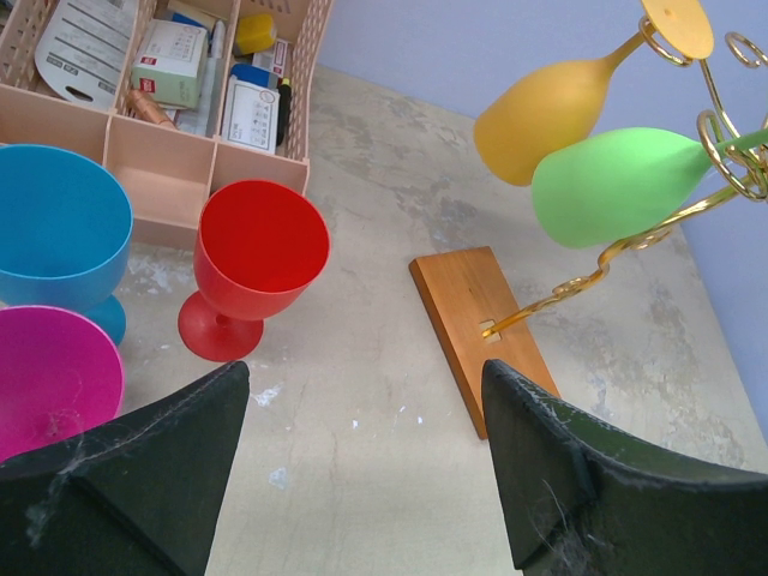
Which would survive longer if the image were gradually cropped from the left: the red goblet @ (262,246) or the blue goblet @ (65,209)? the red goblet
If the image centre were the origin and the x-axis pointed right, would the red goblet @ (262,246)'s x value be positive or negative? negative
